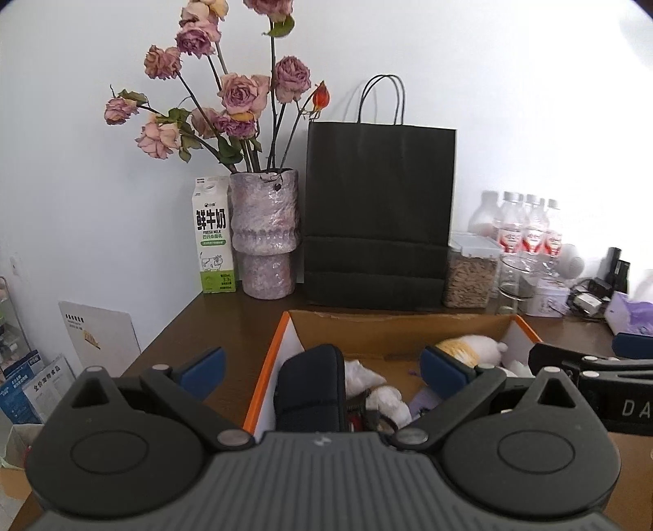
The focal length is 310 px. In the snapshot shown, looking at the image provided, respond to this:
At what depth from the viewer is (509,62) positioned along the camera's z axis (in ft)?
1.464

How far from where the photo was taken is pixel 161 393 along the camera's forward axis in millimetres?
74

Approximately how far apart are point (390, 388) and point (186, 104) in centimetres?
68.8

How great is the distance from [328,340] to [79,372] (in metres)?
1.312

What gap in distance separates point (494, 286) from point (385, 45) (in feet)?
1.750

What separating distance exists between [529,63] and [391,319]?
2.114 feet

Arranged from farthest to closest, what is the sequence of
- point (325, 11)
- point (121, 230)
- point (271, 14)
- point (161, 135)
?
point (121, 230), point (325, 11), point (161, 135), point (271, 14)

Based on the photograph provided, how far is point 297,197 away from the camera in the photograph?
0.548m

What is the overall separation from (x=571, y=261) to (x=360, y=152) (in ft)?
1.763

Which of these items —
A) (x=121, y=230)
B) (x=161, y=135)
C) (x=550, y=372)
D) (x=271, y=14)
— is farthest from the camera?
(x=121, y=230)

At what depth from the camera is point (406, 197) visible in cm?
49.1

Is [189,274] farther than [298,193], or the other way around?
[189,274]

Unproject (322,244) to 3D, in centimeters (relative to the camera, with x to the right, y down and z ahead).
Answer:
(-0.2, -5.2, 53.9)

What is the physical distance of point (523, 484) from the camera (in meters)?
0.037

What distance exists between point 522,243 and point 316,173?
1.459ft

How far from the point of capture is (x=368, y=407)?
0.278m

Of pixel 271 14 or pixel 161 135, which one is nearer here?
pixel 271 14

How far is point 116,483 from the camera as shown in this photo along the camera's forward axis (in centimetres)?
3.7

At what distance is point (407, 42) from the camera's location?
1.544 feet

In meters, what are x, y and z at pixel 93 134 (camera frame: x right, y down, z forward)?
(-0.651, -0.395, 0.612)

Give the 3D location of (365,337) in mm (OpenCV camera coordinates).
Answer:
(57, 86, 404)

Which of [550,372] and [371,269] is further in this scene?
[371,269]

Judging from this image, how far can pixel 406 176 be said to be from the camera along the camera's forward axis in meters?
0.481
